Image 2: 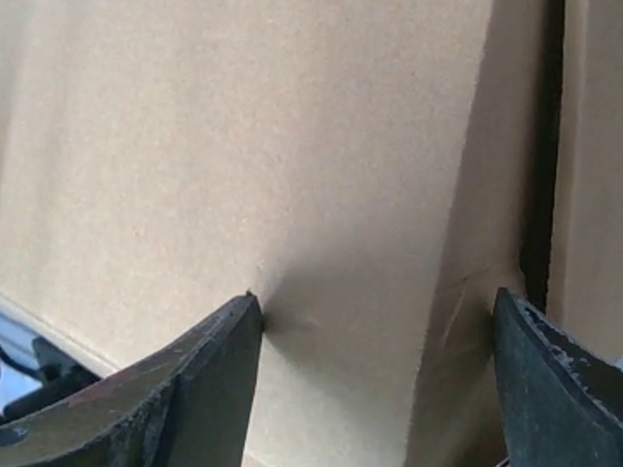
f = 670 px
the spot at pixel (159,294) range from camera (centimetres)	18
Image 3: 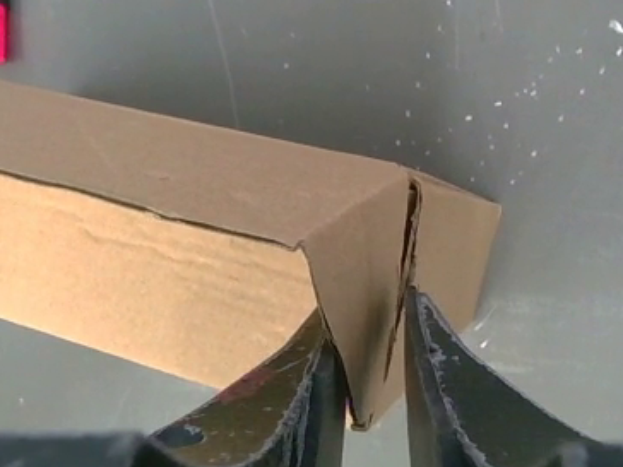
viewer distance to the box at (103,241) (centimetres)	17
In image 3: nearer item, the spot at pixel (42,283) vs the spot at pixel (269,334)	spot at pixel (269,334)
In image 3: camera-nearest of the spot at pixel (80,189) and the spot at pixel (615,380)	spot at pixel (80,189)
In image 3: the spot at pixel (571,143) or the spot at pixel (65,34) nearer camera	spot at pixel (571,143)
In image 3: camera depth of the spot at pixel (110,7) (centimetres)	40
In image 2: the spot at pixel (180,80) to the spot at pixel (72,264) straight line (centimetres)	7
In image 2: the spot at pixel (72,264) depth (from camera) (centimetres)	21
